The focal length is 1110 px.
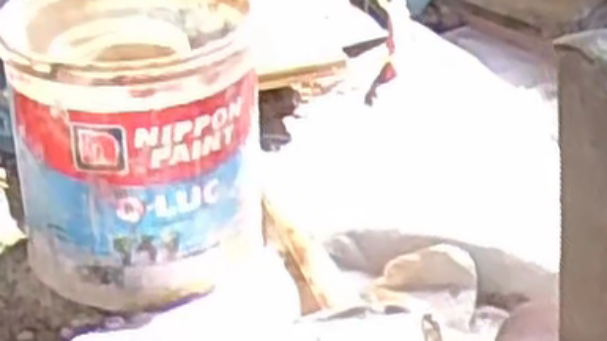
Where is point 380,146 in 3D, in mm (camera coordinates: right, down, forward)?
(69, -22, 994)

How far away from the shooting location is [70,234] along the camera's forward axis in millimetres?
746

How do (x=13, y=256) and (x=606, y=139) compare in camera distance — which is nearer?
(x=606, y=139)

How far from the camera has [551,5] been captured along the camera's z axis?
112.1 cm

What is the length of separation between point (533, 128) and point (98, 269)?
470mm

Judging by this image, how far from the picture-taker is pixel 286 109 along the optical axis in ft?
3.318

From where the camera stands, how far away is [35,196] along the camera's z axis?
2.468 ft

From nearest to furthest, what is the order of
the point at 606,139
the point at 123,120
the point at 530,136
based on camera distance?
the point at 606,139 < the point at 123,120 < the point at 530,136

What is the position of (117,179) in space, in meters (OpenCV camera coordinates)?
(-0.120, 0.006, 0.712)

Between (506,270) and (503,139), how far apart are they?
0.272 meters

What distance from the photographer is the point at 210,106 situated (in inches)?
28.12

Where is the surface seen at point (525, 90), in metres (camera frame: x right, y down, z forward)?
(0.214, -0.077, 1.068)

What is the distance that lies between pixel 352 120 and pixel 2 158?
306 mm

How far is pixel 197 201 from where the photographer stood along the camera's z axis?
0.737 m

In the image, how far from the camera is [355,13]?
1.217 m

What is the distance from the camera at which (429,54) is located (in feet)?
3.512

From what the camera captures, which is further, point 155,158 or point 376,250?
point 376,250

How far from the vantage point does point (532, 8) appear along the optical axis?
3.678 feet

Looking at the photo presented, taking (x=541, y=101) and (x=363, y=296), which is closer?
(x=363, y=296)

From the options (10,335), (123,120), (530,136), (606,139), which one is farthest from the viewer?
(530,136)

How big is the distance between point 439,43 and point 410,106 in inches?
3.91

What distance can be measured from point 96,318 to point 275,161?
0.236 m

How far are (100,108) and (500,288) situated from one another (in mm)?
311
